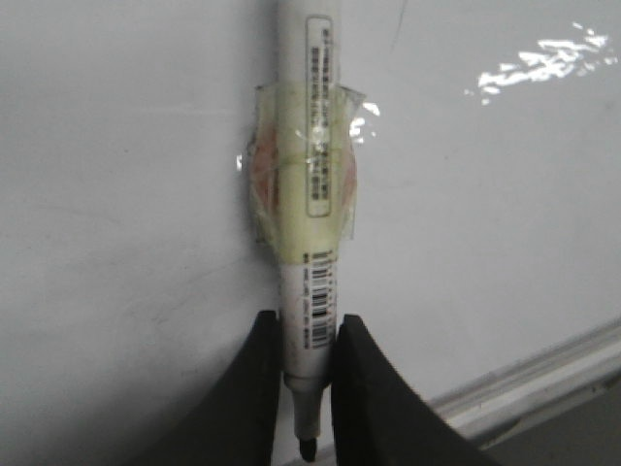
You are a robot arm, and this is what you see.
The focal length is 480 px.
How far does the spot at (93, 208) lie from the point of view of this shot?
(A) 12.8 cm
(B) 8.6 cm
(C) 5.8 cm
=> A
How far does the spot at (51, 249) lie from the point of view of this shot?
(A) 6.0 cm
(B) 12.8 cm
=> B
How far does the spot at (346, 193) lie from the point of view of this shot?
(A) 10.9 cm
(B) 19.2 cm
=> A
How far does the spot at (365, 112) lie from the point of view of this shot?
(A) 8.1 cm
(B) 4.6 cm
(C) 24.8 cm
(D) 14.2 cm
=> D
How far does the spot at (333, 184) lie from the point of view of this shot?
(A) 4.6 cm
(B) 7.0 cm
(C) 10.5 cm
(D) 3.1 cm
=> C
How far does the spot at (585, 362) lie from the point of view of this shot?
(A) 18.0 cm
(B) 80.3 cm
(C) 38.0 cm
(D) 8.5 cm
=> A
